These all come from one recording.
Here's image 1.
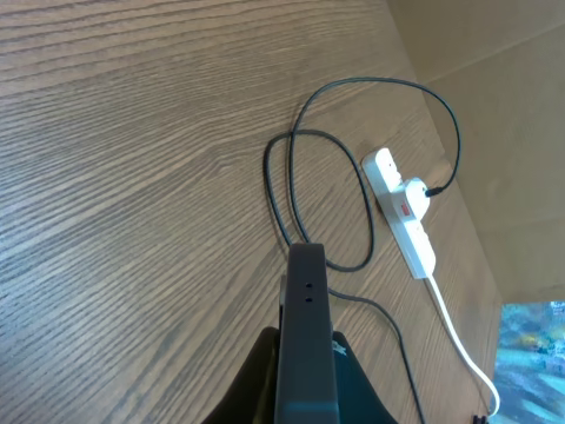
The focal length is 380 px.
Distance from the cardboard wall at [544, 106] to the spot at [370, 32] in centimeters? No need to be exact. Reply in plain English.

I'd say 38 centimeters.

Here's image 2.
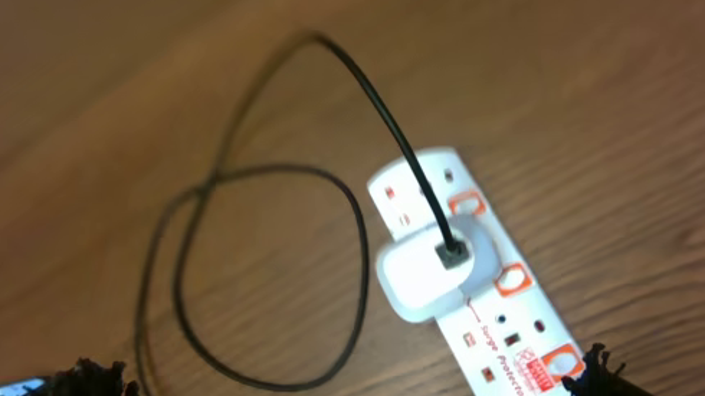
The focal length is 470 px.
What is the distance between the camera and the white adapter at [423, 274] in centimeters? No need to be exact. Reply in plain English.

About 27 centimeters from the camera.

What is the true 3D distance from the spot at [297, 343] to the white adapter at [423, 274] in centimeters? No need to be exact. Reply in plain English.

It comes to 13 centimeters.

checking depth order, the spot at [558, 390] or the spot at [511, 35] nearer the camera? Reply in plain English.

the spot at [558, 390]

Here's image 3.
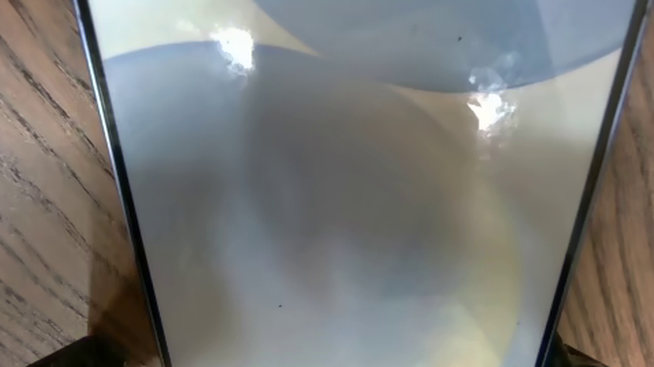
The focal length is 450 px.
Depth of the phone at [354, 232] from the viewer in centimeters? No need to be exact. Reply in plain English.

The depth is 8 centimeters.

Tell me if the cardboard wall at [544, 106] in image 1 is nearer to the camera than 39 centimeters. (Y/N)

N

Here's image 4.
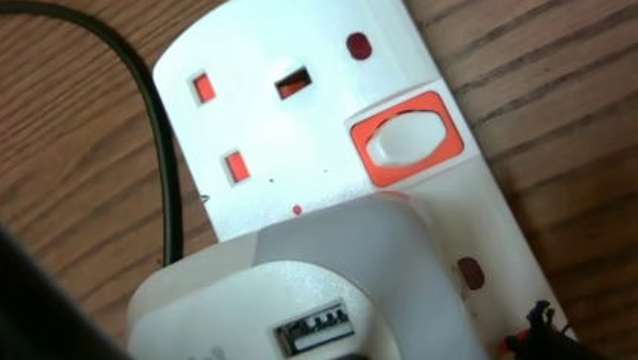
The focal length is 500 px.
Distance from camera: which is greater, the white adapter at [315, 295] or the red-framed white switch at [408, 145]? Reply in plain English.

The more distant is the red-framed white switch.

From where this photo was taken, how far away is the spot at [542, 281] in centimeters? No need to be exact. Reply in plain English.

11 centimeters, roughly.

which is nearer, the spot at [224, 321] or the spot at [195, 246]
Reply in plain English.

I'd say the spot at [224, 321].

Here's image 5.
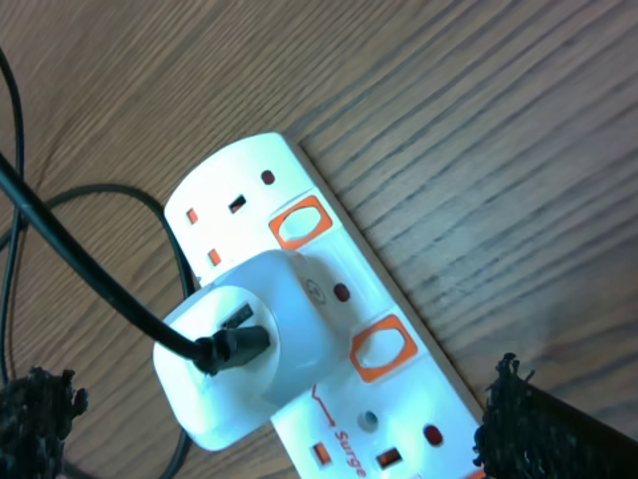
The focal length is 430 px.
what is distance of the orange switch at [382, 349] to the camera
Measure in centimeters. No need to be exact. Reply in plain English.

Estimated at 15 centimeters.

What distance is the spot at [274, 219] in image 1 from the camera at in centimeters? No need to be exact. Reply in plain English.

It's roughly 38 centimeters from the lens.

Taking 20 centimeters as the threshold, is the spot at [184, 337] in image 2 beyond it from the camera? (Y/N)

Y

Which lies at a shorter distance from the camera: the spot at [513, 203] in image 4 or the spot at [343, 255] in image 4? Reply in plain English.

The spot at [343, 255] in image 4 sits closer.

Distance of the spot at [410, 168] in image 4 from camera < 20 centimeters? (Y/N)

Y

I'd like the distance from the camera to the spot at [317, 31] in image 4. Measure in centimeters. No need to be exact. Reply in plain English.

It's about 12 centimeters away.

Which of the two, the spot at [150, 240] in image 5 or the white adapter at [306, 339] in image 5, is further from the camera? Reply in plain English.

That would be the spot at [150, 240] in image 5.

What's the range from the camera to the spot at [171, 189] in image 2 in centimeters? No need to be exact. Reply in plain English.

I'd say 43 centimeters.

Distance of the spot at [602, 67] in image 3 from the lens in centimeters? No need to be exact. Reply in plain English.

The depth is 7 centimeters.

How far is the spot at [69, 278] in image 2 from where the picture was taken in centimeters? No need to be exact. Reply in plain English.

Around 44 centimeters.

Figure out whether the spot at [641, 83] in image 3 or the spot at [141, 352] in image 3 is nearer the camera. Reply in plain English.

That would be the spot at [641, 83] in image 3.

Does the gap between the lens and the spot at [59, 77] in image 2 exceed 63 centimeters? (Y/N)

N

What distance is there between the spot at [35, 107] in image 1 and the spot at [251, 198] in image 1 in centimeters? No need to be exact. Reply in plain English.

roughly 18 centimeters

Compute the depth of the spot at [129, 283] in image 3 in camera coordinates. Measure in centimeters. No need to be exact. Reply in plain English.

It's 9 centimeters away.

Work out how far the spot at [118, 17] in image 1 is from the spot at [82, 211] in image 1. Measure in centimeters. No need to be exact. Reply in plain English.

Straight line: 16 centimeters.

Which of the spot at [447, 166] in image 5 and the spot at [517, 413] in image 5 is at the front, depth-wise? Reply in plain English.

It's the spot at [517, 413] in image 5.

